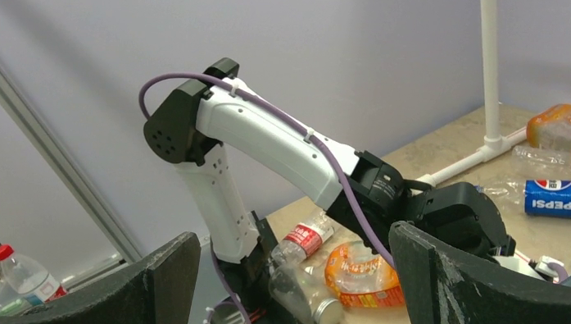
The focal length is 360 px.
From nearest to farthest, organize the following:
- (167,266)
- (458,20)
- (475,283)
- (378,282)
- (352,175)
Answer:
(475,283) → (167,266) → (352,175) → (378,282) → (458,20)

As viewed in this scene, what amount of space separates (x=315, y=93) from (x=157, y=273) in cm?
76.9

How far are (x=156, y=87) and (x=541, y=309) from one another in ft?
2.49

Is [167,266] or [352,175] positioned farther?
[352,175]

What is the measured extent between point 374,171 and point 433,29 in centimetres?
63.4

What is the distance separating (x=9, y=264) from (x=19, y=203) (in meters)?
0.14

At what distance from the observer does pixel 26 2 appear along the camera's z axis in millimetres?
624

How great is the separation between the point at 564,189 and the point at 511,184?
0.11 metres

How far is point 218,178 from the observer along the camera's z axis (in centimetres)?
49.7

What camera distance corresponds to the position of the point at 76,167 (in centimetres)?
72.8

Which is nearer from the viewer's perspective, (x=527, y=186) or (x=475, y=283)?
(x=475, y=283)

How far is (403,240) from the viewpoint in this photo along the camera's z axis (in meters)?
0.13

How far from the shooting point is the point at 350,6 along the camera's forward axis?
800mm

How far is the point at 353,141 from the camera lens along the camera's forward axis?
91.6cm

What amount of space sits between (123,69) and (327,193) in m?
0.53

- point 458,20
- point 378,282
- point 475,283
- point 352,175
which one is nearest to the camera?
point 475,283

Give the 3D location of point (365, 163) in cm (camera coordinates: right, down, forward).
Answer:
(9.4, 0.2, 41.7)

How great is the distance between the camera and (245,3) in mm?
731

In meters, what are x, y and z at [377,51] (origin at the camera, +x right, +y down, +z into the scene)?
(0.218, -0.262, 0.855)

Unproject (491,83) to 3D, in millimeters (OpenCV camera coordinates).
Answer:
(417, -158, 717)

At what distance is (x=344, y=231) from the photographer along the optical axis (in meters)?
0.75

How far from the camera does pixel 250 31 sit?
2.469ft

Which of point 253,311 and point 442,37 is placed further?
point 442,37
